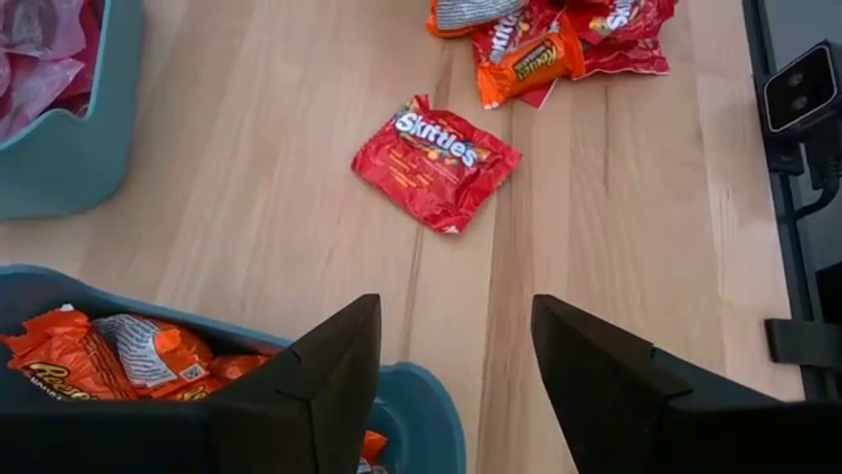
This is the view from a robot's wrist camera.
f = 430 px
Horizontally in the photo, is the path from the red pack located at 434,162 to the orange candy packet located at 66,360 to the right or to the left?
Left

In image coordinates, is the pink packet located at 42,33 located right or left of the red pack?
Left

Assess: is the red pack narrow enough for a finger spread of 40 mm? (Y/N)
N

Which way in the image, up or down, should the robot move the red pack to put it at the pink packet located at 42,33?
Up

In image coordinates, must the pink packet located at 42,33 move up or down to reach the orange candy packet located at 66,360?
Down

